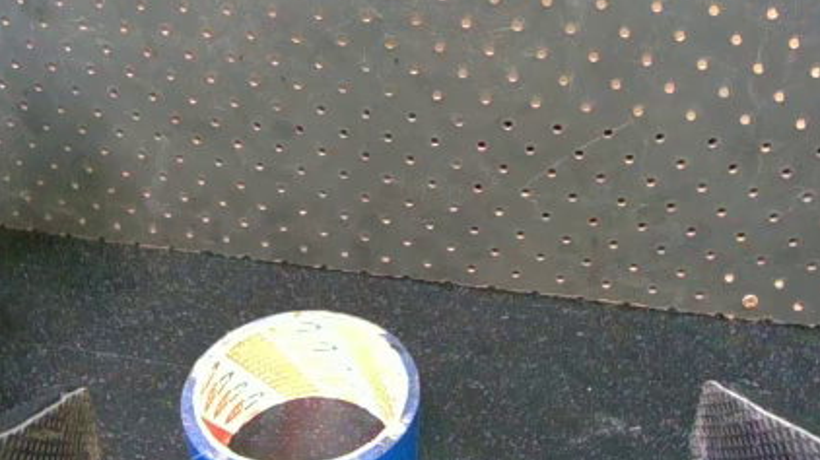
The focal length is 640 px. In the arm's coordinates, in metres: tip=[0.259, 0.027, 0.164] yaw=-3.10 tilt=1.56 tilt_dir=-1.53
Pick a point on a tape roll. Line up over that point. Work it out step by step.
Tape roll: pixel (304, 416)
Spot straight below the gripper: below the picture
Gap right in the picture ≈ -0.044 m
Gap up in the picture ≈ 0.140 m
Picture right, in the arm's axes = (cos(yaw), sin(yaw)) = (cos(-3.10), sin(-3.10)) = (-0.999, -0.042)
Picture up, in the arm's axes = (-sin(yaw), cos(yaw)) = (0.042, -0.999)
Move = gap right · picture right + gap up · picture up = -0.044 · (-0.999, -0.042) + 0.140 · (0.042, -0.999) = (0.050, -0.138) m
Target = tip + move = (0.259, 0.027) + (0.050, -0.138) = (0.309, -0.111) m
Length of the move = √(0.050² + (-0.138)²) = 0.147 m
Lined up already (within 0.02 m)? 0.147 ≥ 0.02, so no
